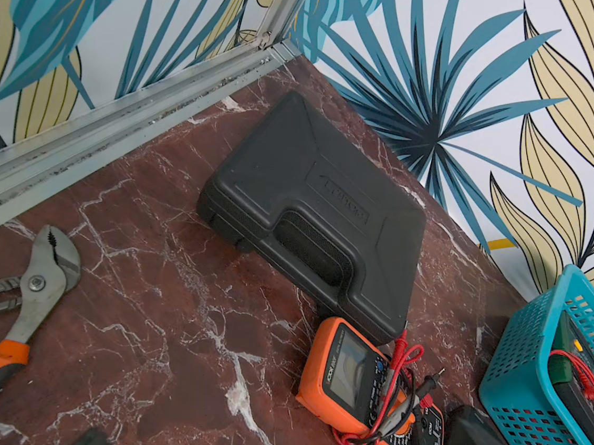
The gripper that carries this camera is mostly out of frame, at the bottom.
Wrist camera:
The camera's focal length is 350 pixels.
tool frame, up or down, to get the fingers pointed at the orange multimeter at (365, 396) Down
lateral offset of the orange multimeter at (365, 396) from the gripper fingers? 7.4 centimetres right
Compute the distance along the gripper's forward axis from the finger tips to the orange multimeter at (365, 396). About 15.9 centimetres
